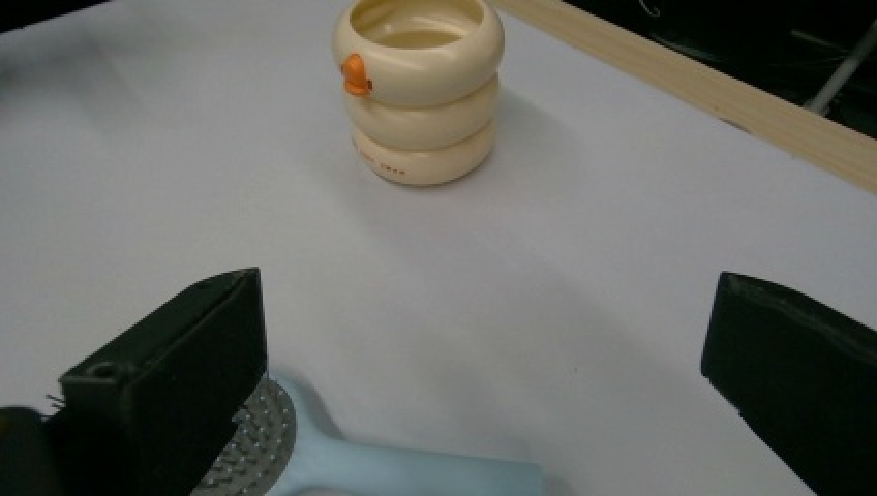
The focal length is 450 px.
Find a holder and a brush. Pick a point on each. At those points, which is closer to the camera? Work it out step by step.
Holder: at (418, 94), depth: about 24.9 cm
Brush: at (394, 470), depth: about 20.5 cm
Compare the depths: 20.5 < 24.9
Answer: brush
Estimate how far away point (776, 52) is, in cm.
123.2
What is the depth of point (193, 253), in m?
0.286
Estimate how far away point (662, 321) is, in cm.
24.5
